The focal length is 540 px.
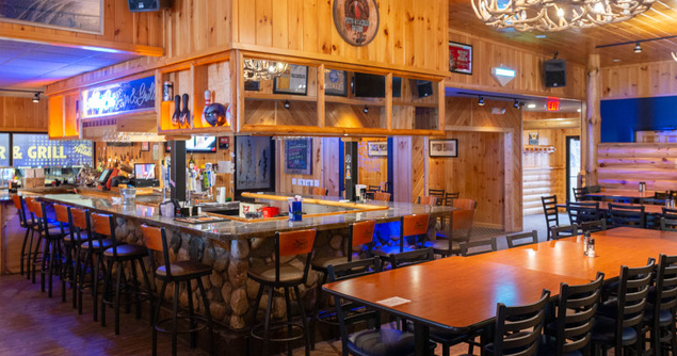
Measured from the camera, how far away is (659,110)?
11.3 m

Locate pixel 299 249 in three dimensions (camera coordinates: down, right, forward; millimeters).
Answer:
(517, -286, 3901)

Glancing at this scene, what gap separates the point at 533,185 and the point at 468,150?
375 cm

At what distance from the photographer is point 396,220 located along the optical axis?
4.87 metres

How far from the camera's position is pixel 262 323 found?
4246mm

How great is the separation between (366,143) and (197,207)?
261 inches

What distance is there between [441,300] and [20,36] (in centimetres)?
415

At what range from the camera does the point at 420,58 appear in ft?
19.3

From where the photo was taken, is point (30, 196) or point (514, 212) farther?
point (514, 212)

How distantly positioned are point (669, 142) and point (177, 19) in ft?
31.0

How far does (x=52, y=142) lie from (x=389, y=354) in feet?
33.1

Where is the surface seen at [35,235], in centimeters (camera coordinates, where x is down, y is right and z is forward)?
(79, -420, 734)

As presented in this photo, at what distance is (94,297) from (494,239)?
358 cm

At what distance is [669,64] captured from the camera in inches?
432

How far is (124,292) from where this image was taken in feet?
16.5

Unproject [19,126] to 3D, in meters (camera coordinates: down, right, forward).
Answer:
(-0.98, -6.03, 10.00)

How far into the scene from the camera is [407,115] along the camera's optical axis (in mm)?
6017

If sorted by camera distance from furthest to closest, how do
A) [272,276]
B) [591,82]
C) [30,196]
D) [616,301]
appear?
[591,82], [30,196], [272,276], [616,301]

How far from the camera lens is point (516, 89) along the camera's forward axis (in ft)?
31.4

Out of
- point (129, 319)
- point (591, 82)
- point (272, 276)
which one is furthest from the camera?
point (591, 82)

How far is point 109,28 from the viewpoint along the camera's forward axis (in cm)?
510

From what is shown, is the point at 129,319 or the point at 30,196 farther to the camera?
the point at 30,196

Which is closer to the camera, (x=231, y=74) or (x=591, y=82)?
(x=231, y=74)
